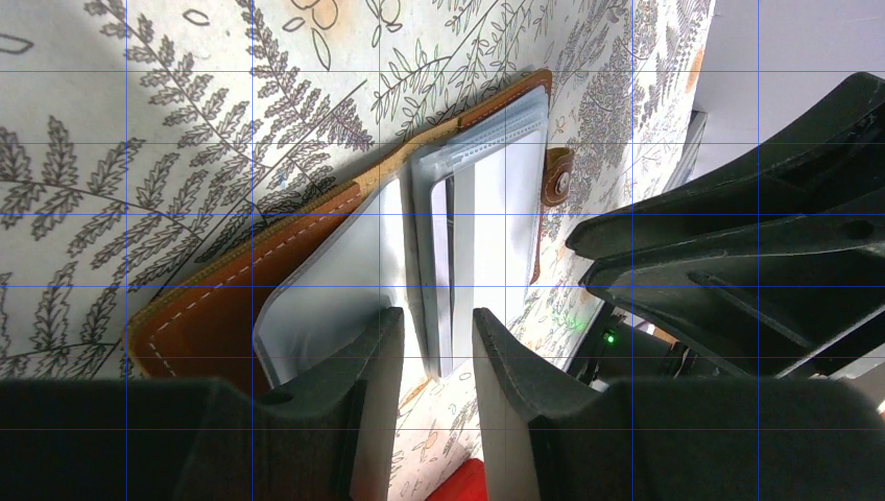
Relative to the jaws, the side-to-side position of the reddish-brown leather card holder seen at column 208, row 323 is 0.04 meters left.
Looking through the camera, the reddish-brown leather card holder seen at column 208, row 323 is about 0.09 meters away.
